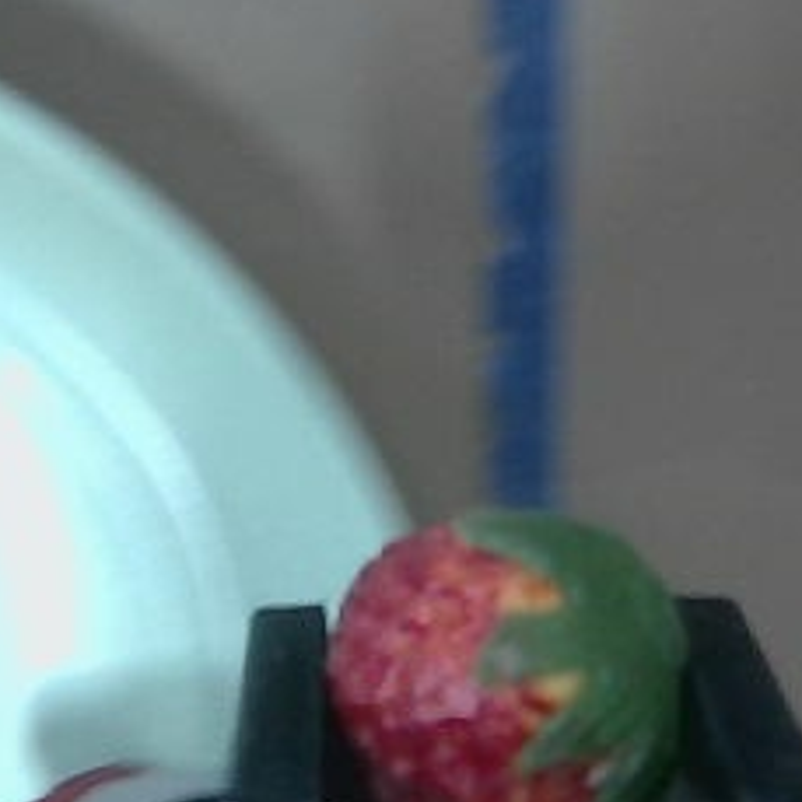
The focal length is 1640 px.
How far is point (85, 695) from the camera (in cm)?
22.4
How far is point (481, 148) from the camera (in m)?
0.203
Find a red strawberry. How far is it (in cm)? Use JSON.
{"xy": [506, 649], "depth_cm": 12.4}
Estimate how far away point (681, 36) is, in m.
0.197
